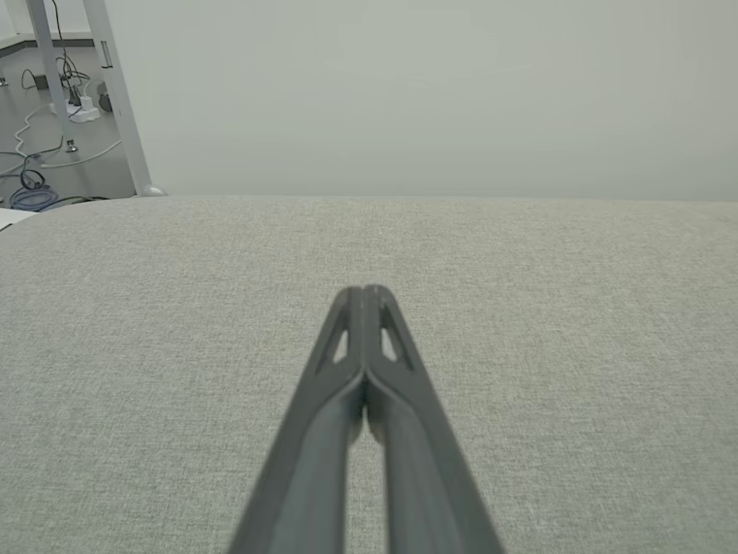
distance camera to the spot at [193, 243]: 15.1 inches
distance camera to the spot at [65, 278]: 13.6 inches
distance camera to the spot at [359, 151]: 26.7 inches
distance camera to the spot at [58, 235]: 16.0 inches
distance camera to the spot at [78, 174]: 54.1 inches
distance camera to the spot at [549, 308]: 12.5 inches
